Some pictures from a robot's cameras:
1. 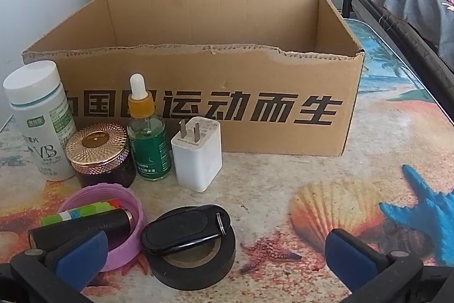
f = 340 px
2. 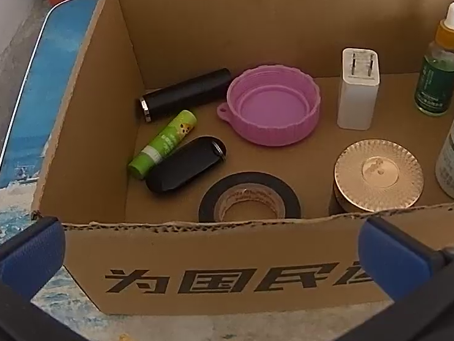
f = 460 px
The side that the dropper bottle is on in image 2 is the right.
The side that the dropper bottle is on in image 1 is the left.
